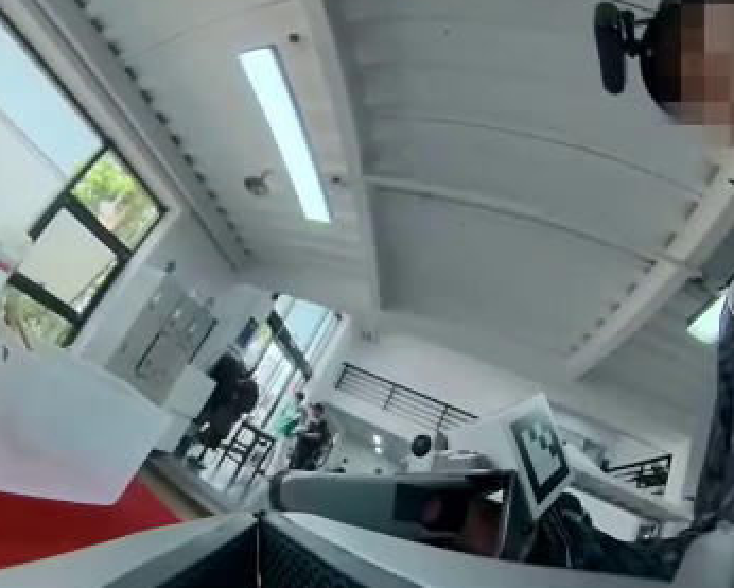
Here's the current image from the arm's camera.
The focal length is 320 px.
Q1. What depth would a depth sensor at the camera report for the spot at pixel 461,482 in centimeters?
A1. approximately 17 cm

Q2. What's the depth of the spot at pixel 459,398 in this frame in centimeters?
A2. approximately 535 cm

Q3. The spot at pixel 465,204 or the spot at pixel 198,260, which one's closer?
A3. the spot at pixel 465,204

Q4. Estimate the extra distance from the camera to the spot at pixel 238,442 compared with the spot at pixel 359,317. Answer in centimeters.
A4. approximately 58 cm

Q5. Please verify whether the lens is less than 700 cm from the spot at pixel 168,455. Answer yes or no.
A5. yes

